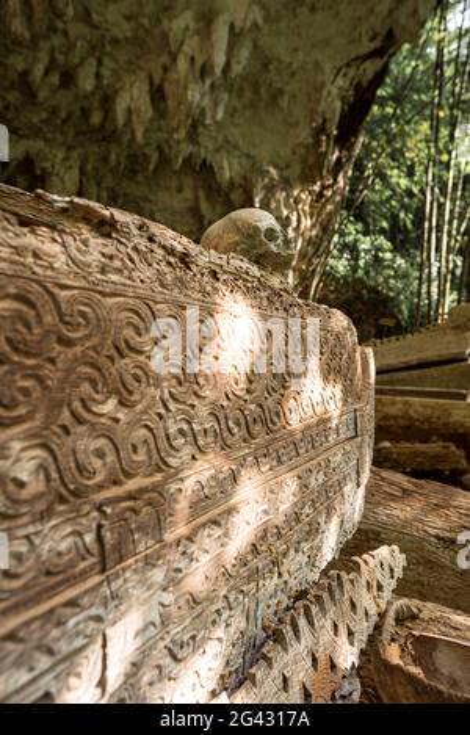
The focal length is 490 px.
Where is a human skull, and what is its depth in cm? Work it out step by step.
Pixel: (251, 238)
Edges: (210, 226), (292, 251)
Size in the image = √((292 − 210)² + (251 − 226)²) = 86 px
Actual size ≈ 16.5 cm
Distance = focal length × actual size ÷ size in the image = 490 × 16.5 ÷ 86 = 94.0 cm
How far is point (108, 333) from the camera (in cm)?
51.8
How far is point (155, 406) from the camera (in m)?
0.562
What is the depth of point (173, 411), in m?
0.583
